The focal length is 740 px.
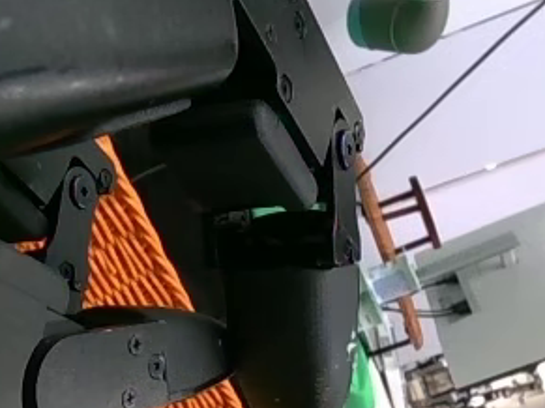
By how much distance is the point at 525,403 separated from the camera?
518.0 centimetres

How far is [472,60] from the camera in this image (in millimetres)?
2097

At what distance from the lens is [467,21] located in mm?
2071

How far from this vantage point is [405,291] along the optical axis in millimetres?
1027

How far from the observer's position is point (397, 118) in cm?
215.6
